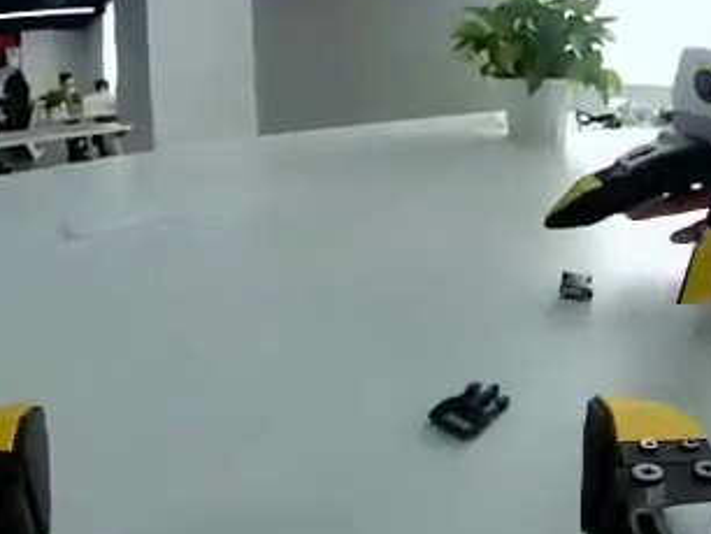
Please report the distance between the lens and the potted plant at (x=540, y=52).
Its depth is about 860mm.
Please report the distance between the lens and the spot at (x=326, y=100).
Its depth is about 3370mm.
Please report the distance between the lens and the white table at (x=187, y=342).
Its depth is about 233mm.
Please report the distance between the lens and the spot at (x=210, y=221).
Its depth is about 437mm.
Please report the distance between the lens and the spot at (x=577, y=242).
Its depth is about 356mm.
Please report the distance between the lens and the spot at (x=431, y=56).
Its depth is about 2683mm.
